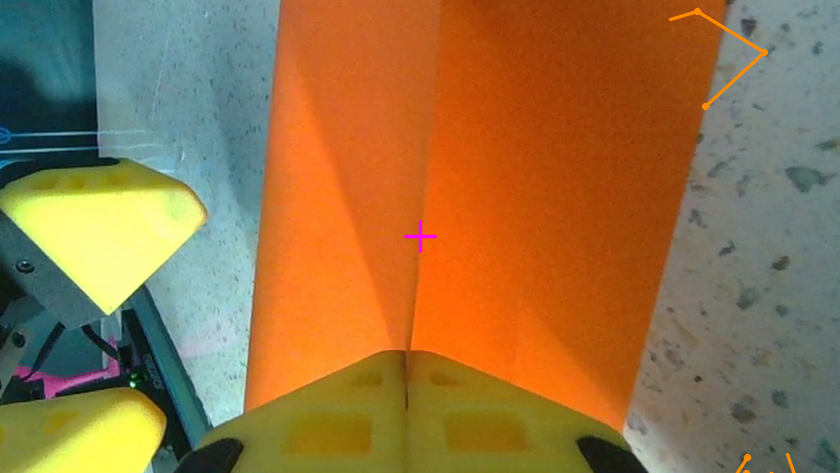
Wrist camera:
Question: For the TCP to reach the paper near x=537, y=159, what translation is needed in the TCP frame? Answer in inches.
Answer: right by 0.9 inches / up by 1.2 inches / forward by 0.9 inches

